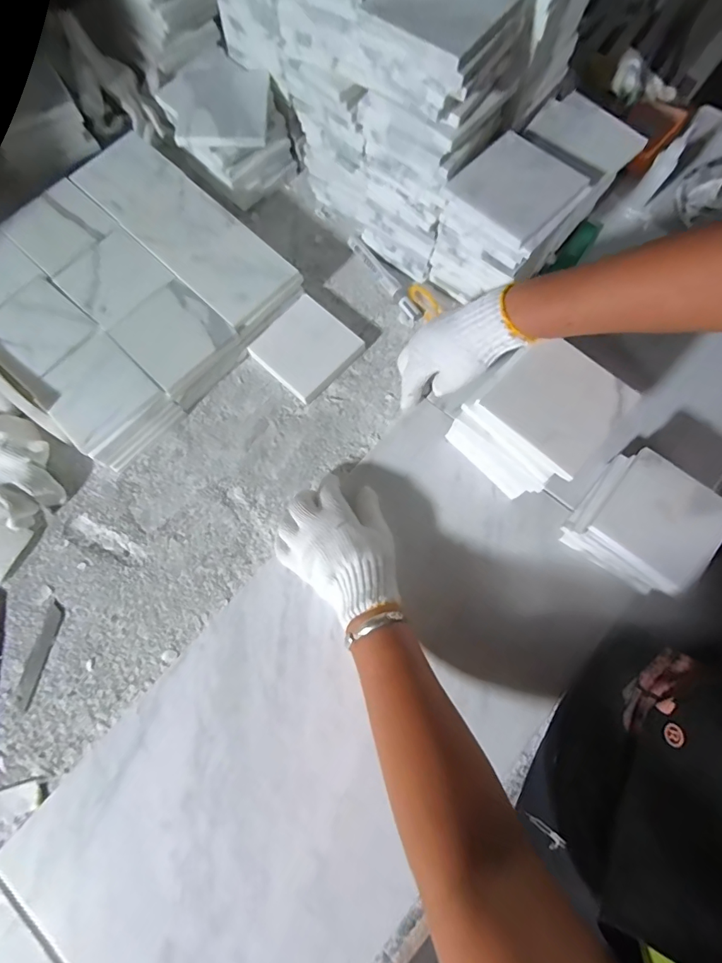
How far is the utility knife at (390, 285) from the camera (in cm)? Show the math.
Opposite edges: (352, 236), (419, 320)
Physical size across the view ≈ 13.7 cm
Apparent size = √((419 - 352)² + (320 - 236)²) = 107 px
Focal length ≈ 450 px
Depth = focal length × physical size / apparent size = 450 × 13.7 / 107 = 57.6 cm
